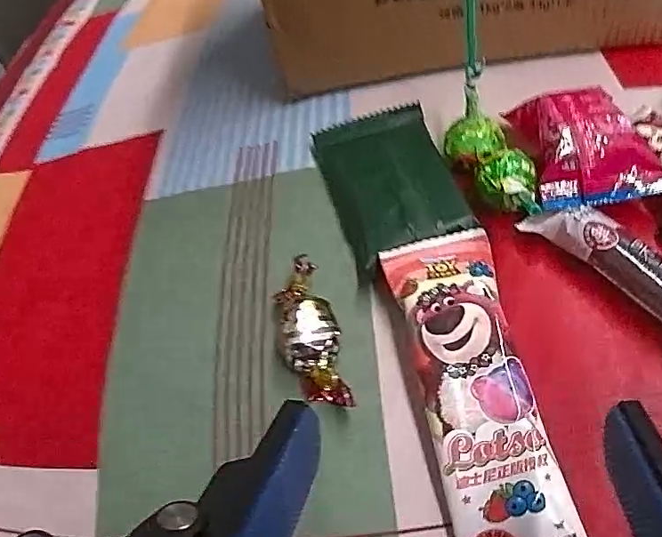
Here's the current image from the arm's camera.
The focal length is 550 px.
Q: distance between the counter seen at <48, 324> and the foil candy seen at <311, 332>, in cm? around 13.6 cm
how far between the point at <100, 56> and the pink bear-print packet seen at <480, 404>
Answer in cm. around 37.7 cm
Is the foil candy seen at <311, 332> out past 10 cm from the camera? yes
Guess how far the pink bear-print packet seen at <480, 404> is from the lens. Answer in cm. around 15.8 cm
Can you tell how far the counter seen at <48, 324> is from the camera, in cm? around 23.0 cm
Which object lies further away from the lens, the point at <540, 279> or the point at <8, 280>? the point at <8, 280>
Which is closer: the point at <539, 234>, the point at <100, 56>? the point at <539, 234>
